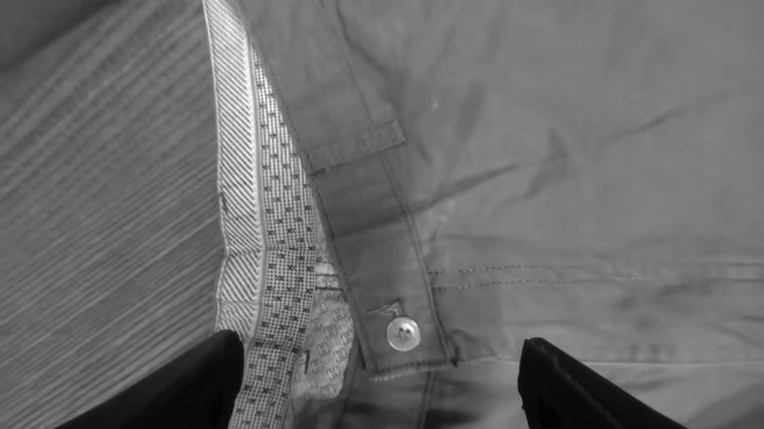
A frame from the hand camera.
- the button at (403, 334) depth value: 19 centimeters
